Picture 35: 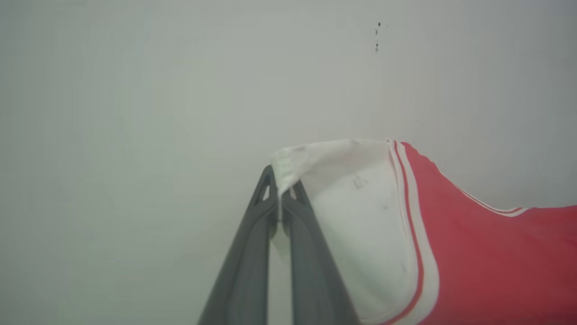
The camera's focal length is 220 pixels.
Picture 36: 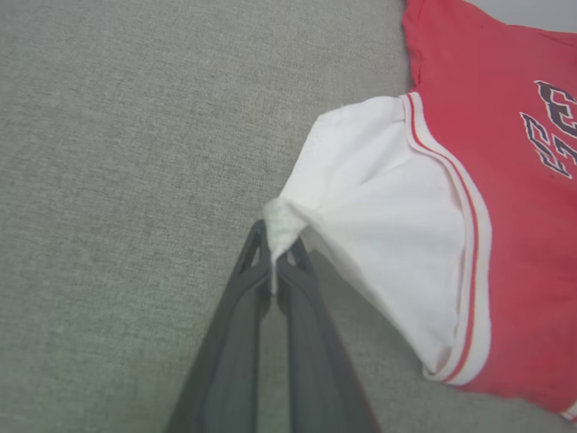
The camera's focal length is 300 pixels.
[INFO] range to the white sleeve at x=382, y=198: 15 cm
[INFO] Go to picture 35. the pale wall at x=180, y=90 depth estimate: 31 cm
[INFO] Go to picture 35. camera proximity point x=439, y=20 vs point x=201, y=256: Point x=439, y=20
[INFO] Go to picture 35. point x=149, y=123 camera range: 32 cm
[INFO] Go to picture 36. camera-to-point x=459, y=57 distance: 24 cm
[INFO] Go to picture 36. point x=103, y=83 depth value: 15 cm
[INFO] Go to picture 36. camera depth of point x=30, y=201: 12 cm
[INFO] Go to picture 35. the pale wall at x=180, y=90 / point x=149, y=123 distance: 7 cm
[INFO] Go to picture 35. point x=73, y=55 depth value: 29 cm
